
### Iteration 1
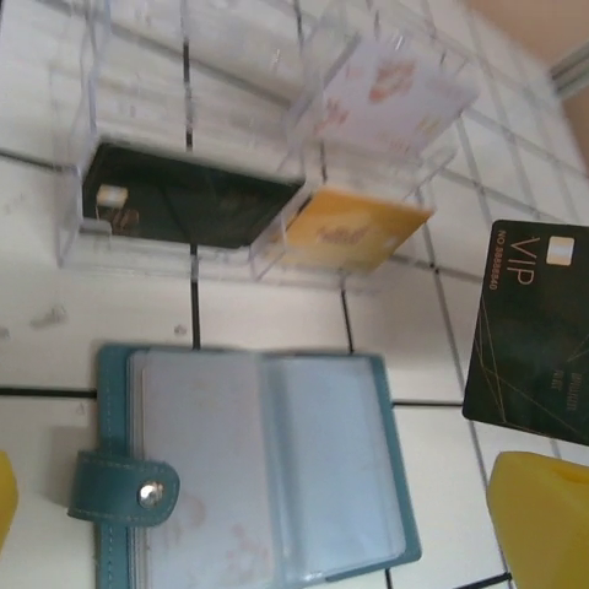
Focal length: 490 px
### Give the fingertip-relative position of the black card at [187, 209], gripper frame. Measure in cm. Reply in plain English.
2.8 cm left, 1.2 cm up and 13.8 cm forward from the fingertips.


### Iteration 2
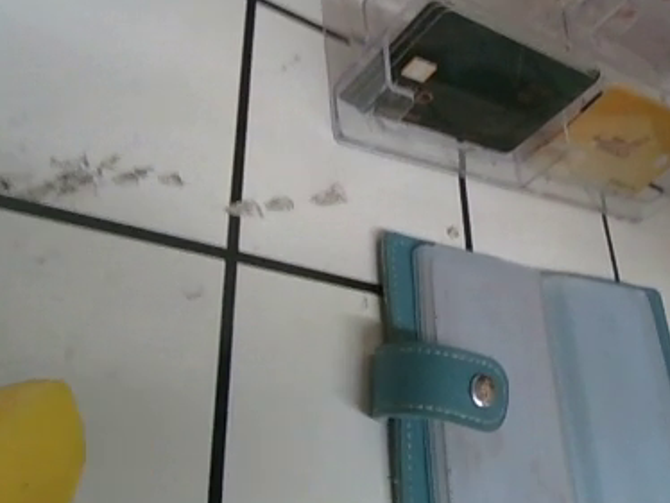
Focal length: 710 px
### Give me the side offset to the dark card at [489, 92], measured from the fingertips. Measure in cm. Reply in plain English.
Approximately 3.0 cm right.

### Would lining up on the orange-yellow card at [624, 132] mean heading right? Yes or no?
Yes.

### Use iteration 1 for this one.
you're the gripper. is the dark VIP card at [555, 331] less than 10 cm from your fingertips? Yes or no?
No.

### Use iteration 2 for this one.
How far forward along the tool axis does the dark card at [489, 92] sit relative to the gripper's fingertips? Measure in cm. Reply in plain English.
Estimated 18.7 cm.

